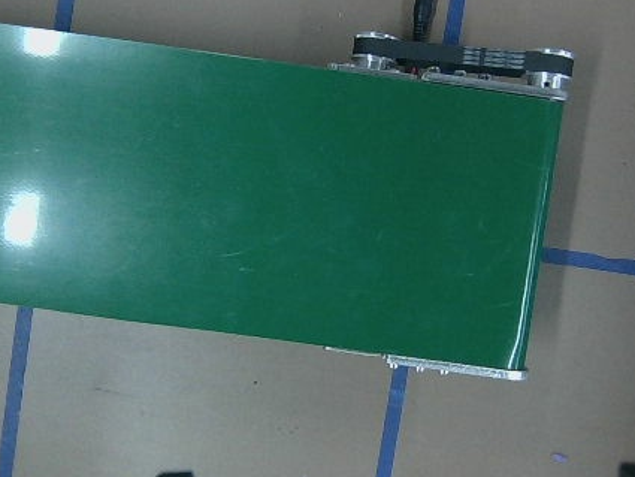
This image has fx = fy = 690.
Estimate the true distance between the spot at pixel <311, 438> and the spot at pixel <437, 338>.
128 millimetres
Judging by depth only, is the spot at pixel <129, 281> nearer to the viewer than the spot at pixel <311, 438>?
yes
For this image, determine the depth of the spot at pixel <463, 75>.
372 millimetres
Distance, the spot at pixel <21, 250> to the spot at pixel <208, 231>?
101 millimetres
